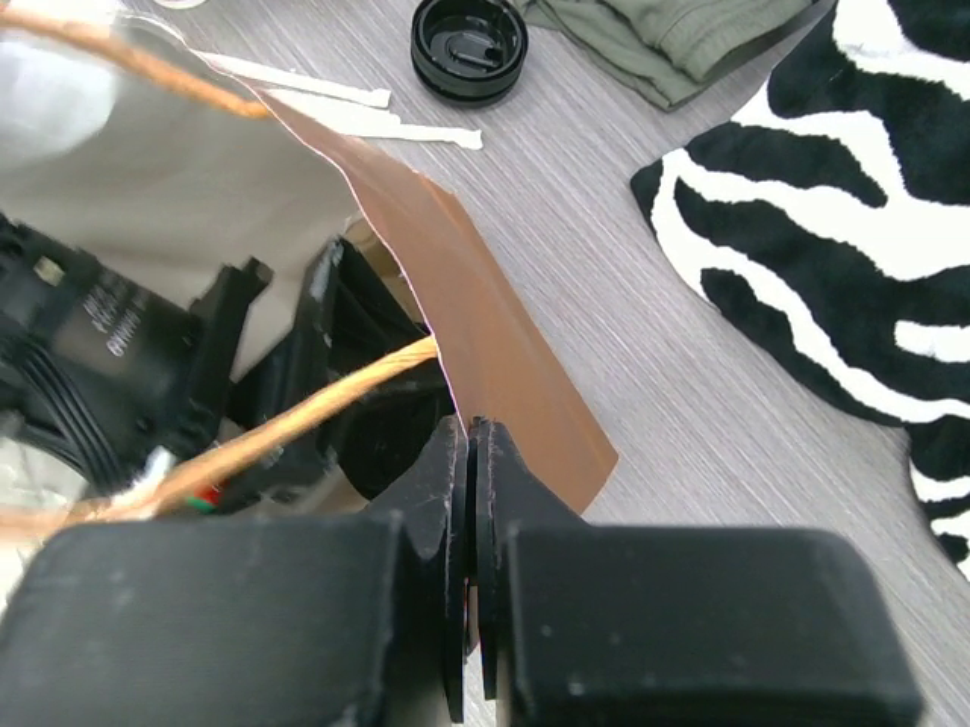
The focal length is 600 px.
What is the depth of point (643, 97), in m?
0.491
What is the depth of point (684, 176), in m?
0.452
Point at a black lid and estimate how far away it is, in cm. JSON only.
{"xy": [470, 44], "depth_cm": 46.7}
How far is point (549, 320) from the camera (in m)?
0.441
